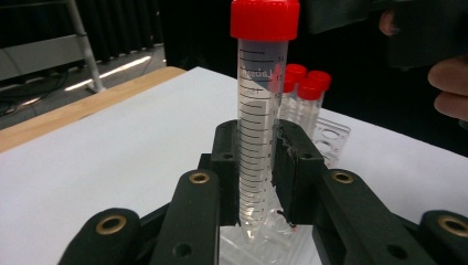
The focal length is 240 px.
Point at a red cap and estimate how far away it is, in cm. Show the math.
Location: (264, 19)
Endpoints: (231, 20), (297, 20)
Apparent size = 297 − 231 = 66 px
True size ≈ 1.8 cm
Depth = focal length × true size ÷ apparent size = 240 × 1.8 ÷ 66 = 6.5 cm
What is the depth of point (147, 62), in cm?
210.8
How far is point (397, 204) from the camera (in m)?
0.260
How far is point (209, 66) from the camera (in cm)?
143.1
